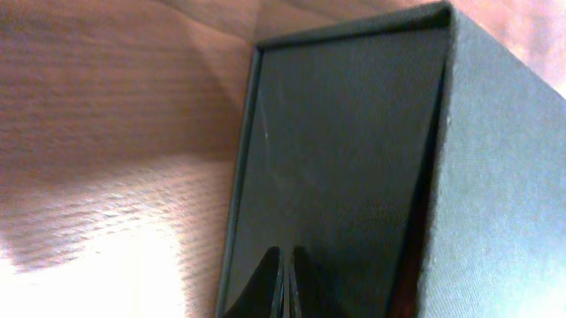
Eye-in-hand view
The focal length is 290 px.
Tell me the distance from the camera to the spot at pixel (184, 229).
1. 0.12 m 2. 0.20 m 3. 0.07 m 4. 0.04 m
1.
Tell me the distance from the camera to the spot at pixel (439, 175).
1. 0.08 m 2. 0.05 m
1.
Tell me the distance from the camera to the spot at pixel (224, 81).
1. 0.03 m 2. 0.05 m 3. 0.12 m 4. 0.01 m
3.
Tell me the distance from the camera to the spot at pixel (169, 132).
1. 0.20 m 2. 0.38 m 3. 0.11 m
3.
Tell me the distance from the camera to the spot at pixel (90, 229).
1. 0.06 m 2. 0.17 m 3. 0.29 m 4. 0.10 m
4.
